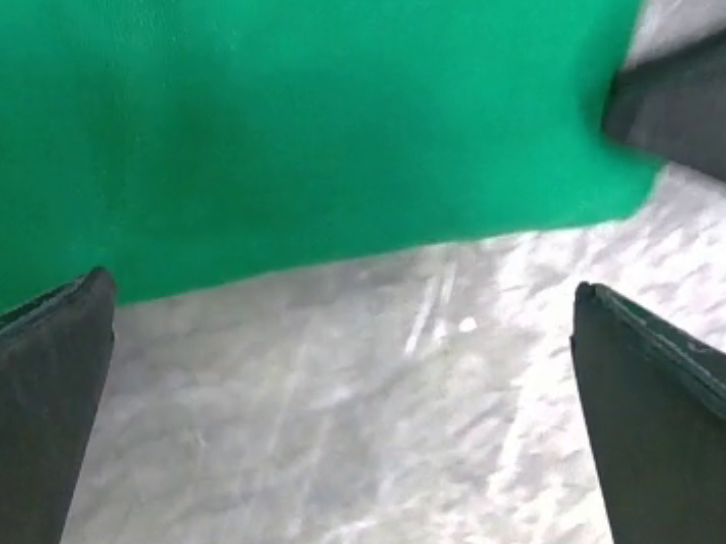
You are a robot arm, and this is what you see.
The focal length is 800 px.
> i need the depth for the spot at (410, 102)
21.2 cm.
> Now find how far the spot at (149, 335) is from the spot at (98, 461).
3.1 cm.
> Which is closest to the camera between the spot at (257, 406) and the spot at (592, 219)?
The spot at (257, 406).
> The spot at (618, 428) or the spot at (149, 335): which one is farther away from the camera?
The spot at (149, 335).
